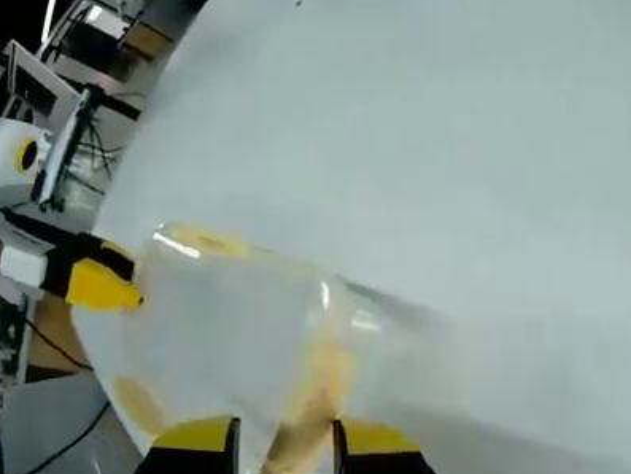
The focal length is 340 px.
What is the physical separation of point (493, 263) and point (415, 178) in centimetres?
6.9

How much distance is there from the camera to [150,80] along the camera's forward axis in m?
3.66

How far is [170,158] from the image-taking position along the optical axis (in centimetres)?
43.7

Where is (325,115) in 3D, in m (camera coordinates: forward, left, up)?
(0.261, -0.009, 0.099)

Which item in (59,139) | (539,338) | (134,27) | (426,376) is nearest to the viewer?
(539,338)

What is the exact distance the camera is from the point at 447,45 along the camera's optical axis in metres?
0.21

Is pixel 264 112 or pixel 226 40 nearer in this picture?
pixel 264 112

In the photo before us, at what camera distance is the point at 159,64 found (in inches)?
144.84

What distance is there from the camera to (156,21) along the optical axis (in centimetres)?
344.5

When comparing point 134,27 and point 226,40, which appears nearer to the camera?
point 226,40

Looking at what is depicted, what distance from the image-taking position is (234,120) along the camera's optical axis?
0.35m

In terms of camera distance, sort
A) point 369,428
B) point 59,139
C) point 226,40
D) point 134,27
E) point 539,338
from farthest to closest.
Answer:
1. point 134,27
2. point 59,139
3. point 226,40
4. point 539,338
5. point 369,428

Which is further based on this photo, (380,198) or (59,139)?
(59,139)

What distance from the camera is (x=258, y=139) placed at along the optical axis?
0.31 metres

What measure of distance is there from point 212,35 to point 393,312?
0.63 metres

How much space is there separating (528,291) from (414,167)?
9.8 cm

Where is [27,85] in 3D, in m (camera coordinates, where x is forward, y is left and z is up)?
(0.576, 0.731, 0.436)

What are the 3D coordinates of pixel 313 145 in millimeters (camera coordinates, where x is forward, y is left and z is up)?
(256, 0, 71)

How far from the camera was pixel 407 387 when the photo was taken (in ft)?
0.50

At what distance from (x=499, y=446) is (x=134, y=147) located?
73.2 cm

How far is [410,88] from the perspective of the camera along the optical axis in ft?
0.71

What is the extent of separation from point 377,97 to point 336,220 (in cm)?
9.9

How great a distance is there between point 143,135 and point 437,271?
2.018 ft
